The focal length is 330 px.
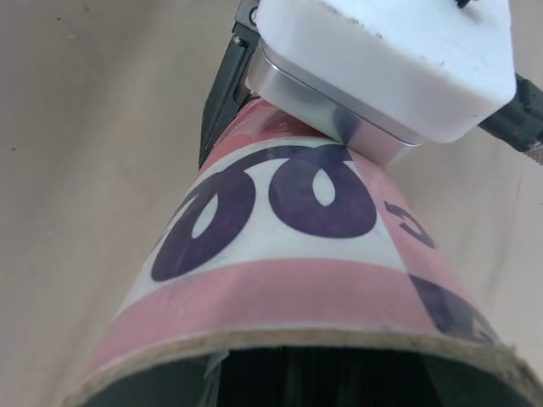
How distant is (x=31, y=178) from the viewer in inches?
5.75

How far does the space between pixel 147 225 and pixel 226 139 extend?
8.4cm

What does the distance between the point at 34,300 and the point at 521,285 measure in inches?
10.96

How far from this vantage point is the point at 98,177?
0.503ft

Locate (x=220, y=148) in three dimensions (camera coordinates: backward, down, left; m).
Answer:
(-0.089, -0.015, 0.014)

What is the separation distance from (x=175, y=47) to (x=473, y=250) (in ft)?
0.695

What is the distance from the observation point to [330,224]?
0.177ft

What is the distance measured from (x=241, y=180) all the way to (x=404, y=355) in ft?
0.146

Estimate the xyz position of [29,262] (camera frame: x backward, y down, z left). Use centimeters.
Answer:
(-14.4, 2.5, 10.7)

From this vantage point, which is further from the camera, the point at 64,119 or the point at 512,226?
the point at 512,226

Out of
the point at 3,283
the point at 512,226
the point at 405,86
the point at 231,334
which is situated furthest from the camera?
the point at 512,226

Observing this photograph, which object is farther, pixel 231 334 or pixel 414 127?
pixel 414 127

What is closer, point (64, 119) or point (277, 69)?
point (277, 69)

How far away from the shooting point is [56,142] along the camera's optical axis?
149mm

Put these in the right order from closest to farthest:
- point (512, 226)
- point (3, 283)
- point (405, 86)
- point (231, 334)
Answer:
point (231, 334) → point (405, 86) → point (3, 283) → point (512, 226)

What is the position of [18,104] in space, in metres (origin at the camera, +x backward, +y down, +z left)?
(-0.146, -0.045, 0.114)

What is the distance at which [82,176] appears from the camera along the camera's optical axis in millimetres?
152

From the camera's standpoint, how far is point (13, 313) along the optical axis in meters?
0.141

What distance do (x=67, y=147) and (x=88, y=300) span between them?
7.1cm

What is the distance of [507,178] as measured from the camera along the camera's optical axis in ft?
0.723

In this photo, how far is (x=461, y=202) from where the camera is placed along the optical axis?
0.683 ft

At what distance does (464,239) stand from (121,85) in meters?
0.215

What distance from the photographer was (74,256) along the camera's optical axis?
0.488 feet
